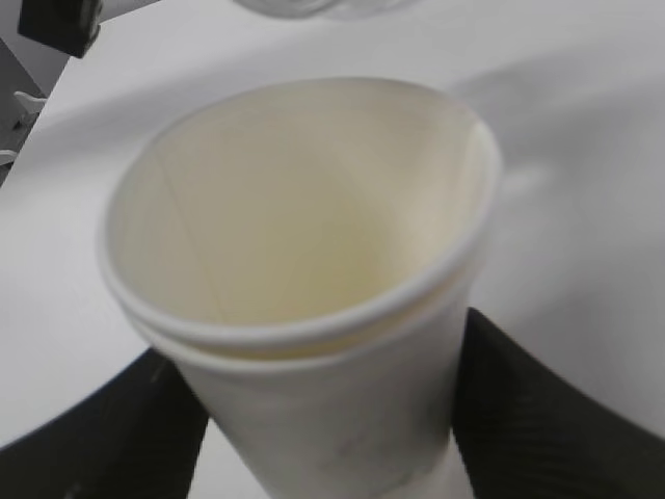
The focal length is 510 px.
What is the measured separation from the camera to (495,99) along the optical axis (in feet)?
0.96

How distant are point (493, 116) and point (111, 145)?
0.911 feet

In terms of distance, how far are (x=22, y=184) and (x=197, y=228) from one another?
1.085 ft

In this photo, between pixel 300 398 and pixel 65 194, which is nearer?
pixel 300 398

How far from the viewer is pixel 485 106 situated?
291mm

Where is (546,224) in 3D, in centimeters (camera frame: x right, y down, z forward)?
(9.0, -0.3, 22.0)

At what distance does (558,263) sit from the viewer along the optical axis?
0.20 m

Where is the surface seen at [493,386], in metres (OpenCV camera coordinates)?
(0.028, 0.028, 0.091)

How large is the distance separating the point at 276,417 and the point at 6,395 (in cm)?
20.9

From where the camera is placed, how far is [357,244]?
142mm

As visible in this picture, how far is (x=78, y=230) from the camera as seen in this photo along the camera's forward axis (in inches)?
12.51

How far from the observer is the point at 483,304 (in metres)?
0.20

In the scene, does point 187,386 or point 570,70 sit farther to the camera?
point 570,70

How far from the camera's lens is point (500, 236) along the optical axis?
0.22 m

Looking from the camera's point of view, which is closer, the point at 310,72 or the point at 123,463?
the point at 123,463

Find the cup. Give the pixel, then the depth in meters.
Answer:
(302, 281), 0.150 meters

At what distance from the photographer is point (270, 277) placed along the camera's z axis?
0.474 ft

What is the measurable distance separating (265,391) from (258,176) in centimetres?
6.4
